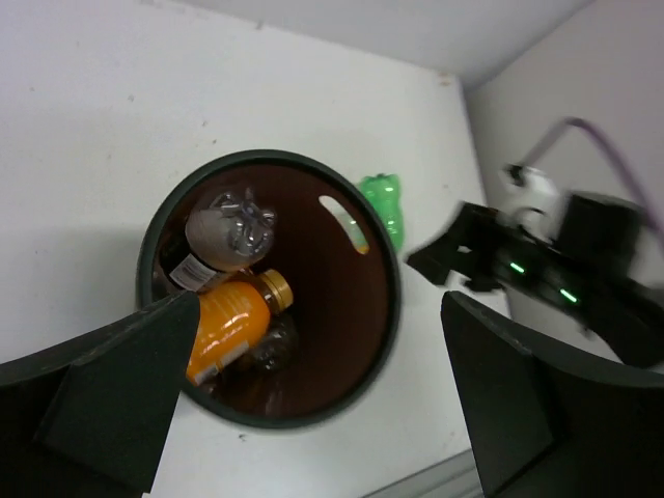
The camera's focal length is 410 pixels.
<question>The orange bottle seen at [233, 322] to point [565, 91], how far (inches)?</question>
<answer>27.9 in.</answer>
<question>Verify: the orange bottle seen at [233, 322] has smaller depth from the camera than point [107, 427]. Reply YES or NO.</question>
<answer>NO.</answer>
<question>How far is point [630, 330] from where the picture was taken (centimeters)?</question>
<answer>32.8 cm.</answer>
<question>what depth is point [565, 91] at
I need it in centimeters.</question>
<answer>71.1 cm.</answer>
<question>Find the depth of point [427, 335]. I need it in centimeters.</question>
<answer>65.3 cm.</answer>
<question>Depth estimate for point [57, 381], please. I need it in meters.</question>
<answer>0.075 m.</answer>
